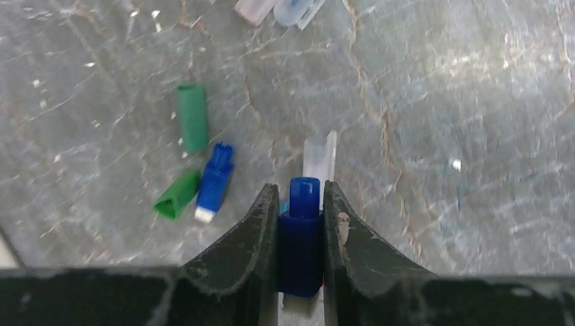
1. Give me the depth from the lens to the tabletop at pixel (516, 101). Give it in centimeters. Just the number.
16.9
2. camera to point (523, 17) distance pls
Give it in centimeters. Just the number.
15.5
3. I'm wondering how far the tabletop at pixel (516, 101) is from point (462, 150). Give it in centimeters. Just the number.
3.1
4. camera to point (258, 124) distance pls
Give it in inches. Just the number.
7.7
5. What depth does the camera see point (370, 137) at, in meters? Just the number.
0.188
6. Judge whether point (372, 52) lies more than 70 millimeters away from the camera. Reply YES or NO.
YES.
